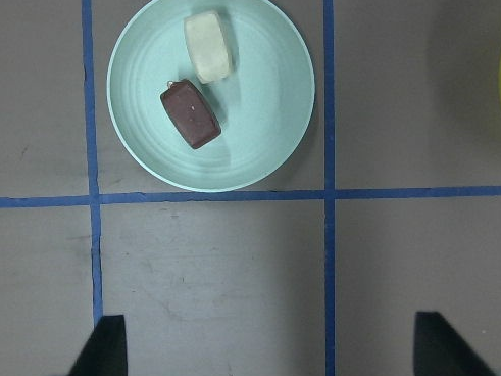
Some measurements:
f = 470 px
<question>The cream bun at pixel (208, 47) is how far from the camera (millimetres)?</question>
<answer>Its depth is about 428 millimetres.</answer>
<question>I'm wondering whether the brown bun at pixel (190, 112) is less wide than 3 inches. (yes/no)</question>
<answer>yes</answer>
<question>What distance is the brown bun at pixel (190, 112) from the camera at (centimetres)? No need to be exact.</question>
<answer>Roughly 43 centimetres.</answer>
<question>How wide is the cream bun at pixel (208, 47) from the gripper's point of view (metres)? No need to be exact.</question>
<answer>It measures about 0.04 metres.</answer>
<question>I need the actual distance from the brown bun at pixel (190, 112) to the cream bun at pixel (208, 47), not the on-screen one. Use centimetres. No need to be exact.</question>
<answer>Close to 6 centimetres.</answer>
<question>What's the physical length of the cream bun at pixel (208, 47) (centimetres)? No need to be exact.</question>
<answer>My estimate is 6 centimetres.</answer>
